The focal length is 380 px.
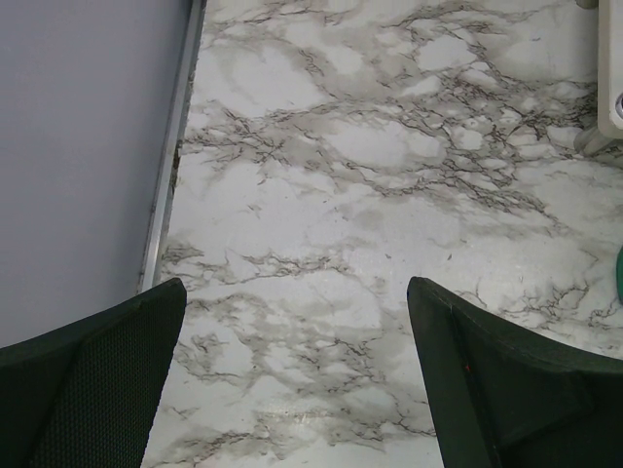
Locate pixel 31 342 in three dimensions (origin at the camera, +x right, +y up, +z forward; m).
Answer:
(-0.065, -0.024, 0.086)

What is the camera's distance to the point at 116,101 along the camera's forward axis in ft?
1.125

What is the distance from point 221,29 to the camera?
42.1cm

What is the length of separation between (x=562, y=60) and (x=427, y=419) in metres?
0.366

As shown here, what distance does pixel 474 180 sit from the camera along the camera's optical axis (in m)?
0.359

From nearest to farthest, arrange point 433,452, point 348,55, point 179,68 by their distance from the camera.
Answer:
point 433,452 < point 348,55 < point 179,68

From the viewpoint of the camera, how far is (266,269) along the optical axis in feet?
1.191

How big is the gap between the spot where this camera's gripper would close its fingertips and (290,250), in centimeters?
21.6

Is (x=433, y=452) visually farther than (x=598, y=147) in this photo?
No

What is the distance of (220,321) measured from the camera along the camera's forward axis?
1.174 feet

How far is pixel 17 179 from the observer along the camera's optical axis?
24.8cm

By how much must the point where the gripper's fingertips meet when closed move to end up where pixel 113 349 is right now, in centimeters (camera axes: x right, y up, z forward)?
(-4.3, -0.9, -5.4)

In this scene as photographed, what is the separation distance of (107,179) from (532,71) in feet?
1.382

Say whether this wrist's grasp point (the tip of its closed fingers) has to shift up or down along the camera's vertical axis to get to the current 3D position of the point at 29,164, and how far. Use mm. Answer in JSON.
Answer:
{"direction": "up", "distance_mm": 70}

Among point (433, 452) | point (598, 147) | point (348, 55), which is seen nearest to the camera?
point (433, 452)

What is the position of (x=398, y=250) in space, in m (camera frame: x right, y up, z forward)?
(0.077, -0.010, 0.354)

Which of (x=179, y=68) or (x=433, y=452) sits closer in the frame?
(x=433, y=452)

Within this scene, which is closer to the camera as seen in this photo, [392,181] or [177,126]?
[392,181]

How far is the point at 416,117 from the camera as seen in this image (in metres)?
0.378

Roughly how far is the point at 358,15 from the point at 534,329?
358mm

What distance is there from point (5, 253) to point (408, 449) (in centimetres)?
33.6

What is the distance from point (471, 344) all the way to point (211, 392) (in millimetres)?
309

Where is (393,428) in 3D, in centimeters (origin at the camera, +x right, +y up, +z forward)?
(6.7, -16.2, 32.4)

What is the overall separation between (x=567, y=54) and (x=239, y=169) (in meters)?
0.345

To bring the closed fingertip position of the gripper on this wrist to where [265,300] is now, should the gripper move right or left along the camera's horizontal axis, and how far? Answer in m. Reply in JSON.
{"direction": "left", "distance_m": 0.039}

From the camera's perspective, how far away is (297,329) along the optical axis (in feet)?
1.146

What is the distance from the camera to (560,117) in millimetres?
363
